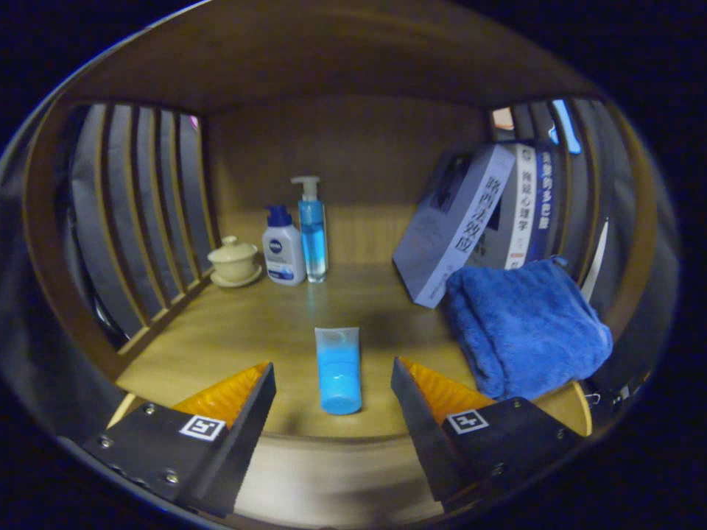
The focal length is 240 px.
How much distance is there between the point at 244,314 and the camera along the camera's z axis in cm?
29.5

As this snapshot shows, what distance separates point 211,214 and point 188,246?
102 millimetres

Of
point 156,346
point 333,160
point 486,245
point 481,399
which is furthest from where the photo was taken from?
point 333,160

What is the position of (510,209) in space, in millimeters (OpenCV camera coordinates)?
(205, -84, 257)

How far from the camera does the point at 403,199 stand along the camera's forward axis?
1.371 feet

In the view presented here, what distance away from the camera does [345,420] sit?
153 mm

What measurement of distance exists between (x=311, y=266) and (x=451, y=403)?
1.083ft

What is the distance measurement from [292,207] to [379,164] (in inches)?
7.02

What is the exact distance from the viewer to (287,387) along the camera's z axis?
0.608 feet

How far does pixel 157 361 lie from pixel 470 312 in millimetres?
351

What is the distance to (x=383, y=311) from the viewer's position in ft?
1.011

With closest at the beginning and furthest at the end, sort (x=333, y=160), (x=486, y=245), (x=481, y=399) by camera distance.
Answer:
(x=481, y=399) → (x=486, y=245) → (x=333, y=160)

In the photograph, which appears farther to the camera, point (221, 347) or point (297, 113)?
point (297, 113)

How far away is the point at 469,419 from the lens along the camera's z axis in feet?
0.205

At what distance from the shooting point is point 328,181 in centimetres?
39.8

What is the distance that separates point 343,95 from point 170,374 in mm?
531

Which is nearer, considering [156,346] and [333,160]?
[156,346]

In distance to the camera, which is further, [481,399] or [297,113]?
[297,113]

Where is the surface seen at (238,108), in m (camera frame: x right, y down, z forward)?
(-0.202, -0.339, 0.315)

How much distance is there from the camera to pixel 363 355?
22.9 cm

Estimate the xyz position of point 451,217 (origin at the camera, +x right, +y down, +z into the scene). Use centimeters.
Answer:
(12.7, -7.1, 29.0)

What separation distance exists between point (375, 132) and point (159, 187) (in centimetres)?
35.8

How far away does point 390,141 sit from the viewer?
367 mm
